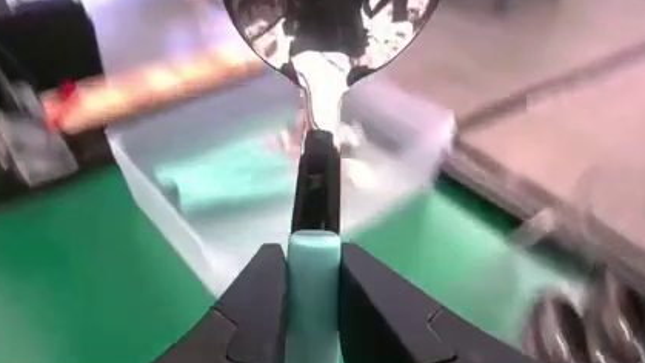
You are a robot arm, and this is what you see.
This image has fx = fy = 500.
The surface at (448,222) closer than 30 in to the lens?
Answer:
Yes.
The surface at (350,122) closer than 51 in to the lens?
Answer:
Yes.
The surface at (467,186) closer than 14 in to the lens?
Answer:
No.
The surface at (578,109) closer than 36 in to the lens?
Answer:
No.
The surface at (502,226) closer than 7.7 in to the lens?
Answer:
No.
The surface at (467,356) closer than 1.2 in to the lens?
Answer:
No.
